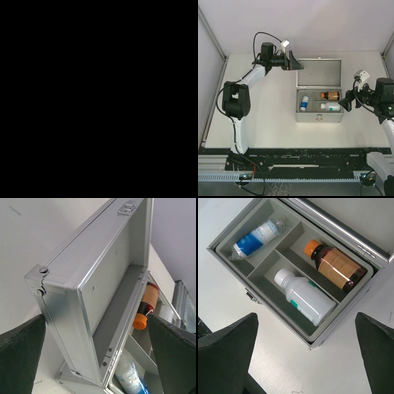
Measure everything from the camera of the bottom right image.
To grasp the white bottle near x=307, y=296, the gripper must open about 4.4 centimetres.
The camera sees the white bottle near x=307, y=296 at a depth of 25.9 centimetres.
